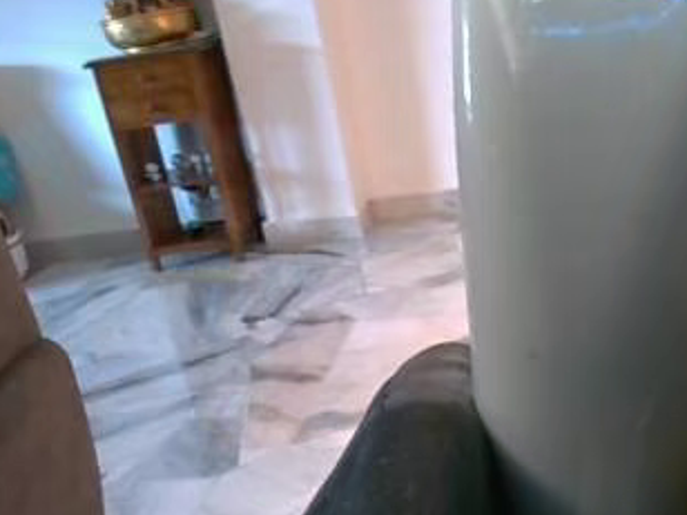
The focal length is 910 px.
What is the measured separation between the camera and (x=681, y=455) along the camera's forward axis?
0.065m

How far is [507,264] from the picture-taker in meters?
0.064

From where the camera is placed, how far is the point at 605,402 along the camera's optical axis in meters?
0.063

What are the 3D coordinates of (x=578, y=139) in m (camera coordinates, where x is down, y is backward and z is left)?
(-0.008, -0.059, -0.016)

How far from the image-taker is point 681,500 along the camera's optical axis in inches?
2.61

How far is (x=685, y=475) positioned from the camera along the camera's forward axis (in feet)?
0.215

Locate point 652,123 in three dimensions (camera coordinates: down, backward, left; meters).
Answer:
(-0.009, -0.058, -0.020)

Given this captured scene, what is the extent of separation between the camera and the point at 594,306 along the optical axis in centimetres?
6.1

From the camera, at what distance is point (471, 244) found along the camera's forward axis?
0.220 feet

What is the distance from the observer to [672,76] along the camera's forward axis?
0.188 feet

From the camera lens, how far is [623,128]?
5.8 centimetres
